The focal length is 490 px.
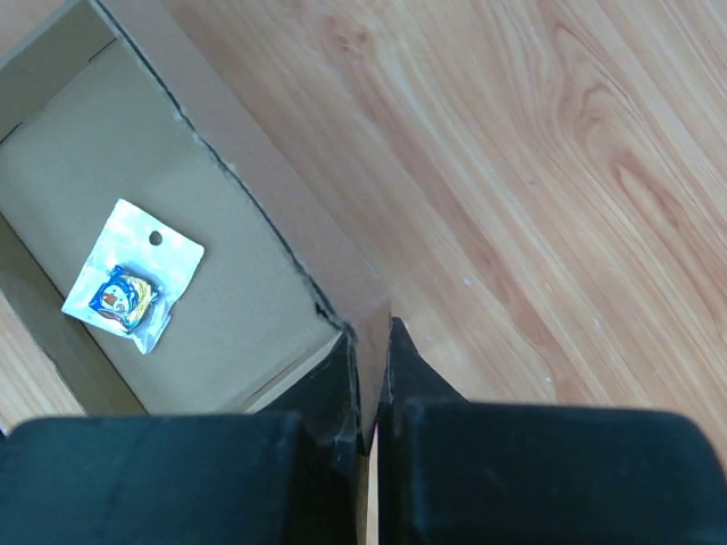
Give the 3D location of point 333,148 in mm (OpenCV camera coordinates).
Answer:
(-16, -68, 266)

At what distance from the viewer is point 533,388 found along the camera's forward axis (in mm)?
260

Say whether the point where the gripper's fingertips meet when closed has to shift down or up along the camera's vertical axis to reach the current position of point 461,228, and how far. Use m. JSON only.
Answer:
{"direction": "up", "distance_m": 0.041}

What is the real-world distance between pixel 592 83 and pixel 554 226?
0.083 metres

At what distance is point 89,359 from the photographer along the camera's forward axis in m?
0.256

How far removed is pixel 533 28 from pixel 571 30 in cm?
2.2

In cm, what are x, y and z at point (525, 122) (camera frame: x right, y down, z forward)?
(8.9, -8.3, 26.5)

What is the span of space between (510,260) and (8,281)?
10.27 inches

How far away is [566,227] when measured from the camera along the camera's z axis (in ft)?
0.864

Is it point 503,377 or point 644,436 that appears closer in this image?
point 644,436

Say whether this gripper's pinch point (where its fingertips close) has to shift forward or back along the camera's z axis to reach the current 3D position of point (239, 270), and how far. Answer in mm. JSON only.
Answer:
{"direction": "forward", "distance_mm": 108}

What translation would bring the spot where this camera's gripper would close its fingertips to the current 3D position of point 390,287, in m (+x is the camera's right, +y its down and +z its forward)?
(0.017, -0.009, 0.113)

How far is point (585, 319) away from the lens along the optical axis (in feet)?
0.858

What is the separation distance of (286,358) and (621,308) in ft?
0.599

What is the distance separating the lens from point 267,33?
0.268 m

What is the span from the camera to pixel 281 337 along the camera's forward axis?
256mm

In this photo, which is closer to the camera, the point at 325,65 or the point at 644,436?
the point at 644,436

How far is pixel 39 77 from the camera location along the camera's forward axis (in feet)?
0.822

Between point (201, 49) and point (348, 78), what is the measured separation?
0.269 ft

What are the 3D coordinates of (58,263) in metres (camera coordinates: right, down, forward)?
(-0.164, -0.005, 0.263)

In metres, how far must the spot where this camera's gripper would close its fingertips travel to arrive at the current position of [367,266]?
0.116

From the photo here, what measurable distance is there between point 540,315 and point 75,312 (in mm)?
245

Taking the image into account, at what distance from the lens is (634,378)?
10.25 inches

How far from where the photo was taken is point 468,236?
10.37 inches
